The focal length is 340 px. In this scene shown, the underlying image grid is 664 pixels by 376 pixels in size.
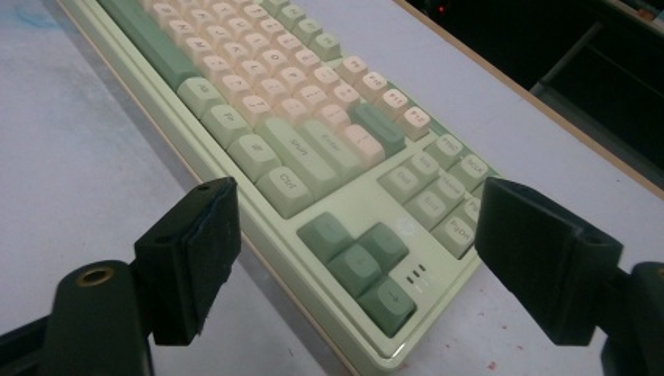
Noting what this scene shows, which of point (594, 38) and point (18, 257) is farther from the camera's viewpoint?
point (594, 38)

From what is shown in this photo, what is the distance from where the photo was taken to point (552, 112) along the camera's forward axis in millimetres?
457

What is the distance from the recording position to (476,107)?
34.4 centimetres

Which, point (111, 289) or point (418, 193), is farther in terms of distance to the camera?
point (418, 193)

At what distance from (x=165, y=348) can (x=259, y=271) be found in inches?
1.84

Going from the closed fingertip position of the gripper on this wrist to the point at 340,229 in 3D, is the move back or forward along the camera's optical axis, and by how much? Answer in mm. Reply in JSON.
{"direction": "forward", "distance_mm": 38}

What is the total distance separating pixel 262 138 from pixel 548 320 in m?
0.140

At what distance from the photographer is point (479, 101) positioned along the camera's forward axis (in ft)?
1.173

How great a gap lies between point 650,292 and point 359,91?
18.7cm

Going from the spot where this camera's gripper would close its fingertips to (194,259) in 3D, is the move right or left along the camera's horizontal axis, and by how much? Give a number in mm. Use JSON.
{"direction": "left", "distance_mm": 36}

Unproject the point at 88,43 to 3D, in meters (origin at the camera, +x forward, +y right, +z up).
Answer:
(0.210, -0.151, 0.090)

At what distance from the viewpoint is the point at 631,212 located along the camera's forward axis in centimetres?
32.1

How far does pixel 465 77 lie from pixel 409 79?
92 millimetres

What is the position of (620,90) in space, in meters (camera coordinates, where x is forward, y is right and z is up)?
(1.302, 1.116, 0.376)

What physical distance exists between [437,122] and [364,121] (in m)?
0.063

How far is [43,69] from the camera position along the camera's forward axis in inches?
7.25

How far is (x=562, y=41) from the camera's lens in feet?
4.505

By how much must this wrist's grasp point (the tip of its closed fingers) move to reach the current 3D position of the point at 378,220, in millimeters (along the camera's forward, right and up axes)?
(54, 14, -9)

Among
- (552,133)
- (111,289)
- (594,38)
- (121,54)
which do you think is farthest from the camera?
(594,38)

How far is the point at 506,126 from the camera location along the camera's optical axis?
339mm

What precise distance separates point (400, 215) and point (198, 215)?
0.117 m

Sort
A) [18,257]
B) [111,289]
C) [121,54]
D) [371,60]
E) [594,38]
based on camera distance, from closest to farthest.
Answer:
1. [111,289]
2. [18,257]
3. [121,54]
4. [371,60]
5. [594,38]

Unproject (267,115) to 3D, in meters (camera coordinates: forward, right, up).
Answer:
(0.179, -0.034, 0.038)

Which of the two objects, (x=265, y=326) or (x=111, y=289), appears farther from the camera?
(x=265, y=326)

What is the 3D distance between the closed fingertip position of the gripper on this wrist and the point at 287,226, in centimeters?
4.7

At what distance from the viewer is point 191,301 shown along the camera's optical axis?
2.69 inches

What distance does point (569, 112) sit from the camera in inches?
56.56
